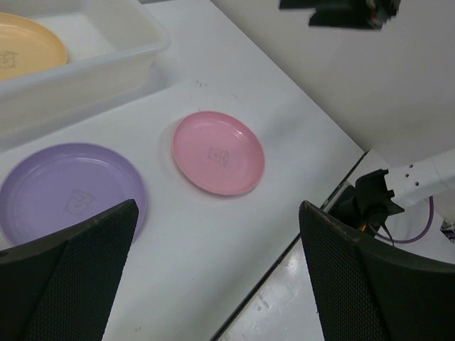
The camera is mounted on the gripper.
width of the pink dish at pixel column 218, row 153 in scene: 200 millimetres.
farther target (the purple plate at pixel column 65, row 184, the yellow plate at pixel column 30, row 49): The yellow plate.
